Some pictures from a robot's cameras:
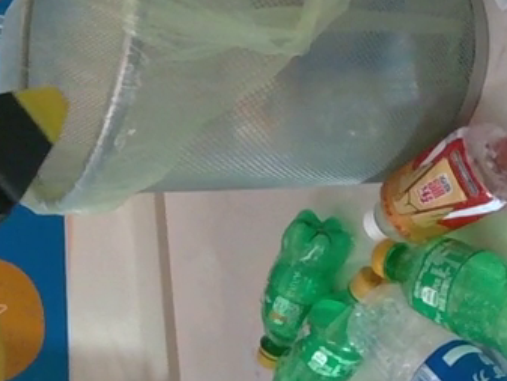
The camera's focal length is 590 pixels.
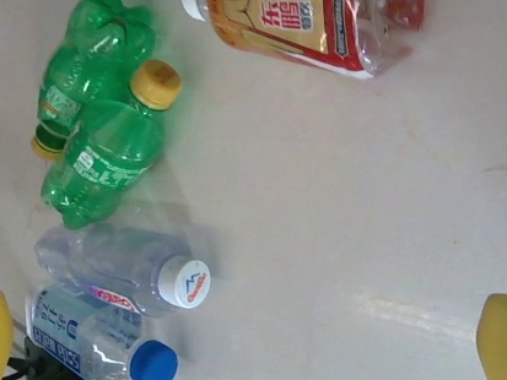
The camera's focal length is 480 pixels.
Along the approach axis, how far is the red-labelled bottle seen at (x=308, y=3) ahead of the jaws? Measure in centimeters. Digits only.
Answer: 13.5
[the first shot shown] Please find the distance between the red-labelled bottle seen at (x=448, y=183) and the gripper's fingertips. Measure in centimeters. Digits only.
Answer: 31.2
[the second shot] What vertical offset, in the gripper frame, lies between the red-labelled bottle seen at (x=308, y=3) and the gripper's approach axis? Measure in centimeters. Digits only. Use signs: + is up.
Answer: +3.5
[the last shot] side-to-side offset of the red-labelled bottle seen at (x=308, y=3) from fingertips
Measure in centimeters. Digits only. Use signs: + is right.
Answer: +2.6
